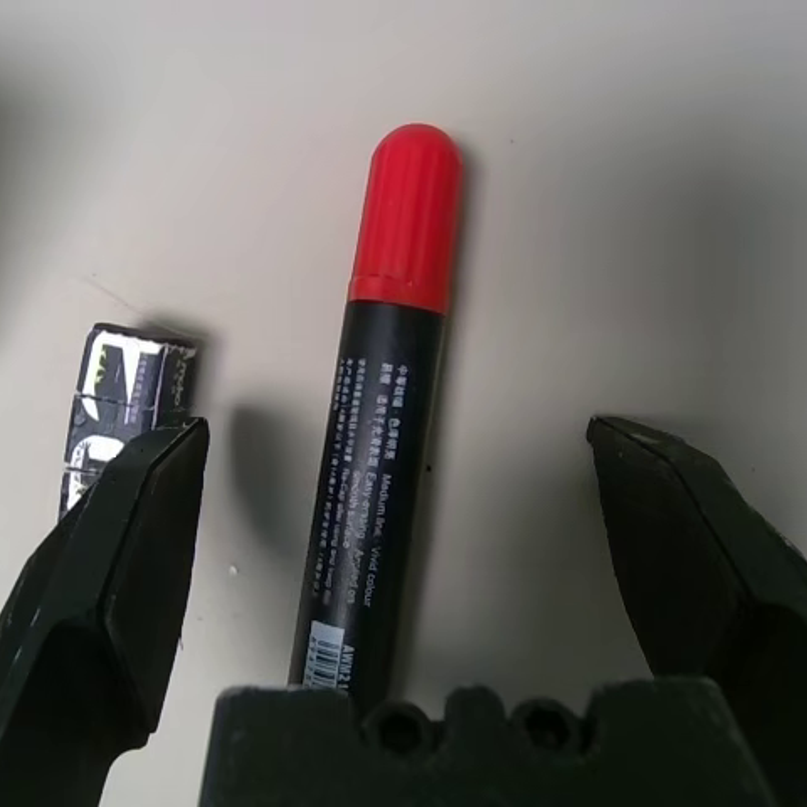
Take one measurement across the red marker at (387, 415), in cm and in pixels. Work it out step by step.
True span ≈ 1.8 cm
Opposite edges: (329, 406), (430, 423)
Span in the image = √((430 - 329)² + (423 - 406)²) = 102 px
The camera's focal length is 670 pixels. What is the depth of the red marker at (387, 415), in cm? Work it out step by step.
Distance from the camera = focal length × true span / span in the image = 670 × 1.8 / 102 = 11.8 cm
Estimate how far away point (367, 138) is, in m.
0.13
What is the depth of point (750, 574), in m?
0.08
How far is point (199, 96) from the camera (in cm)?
13.0
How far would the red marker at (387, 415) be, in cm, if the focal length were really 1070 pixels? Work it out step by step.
Distance from the camera = focal length × true span / span in the image = 1070 × 1.8 / 102 = 18.9 cm
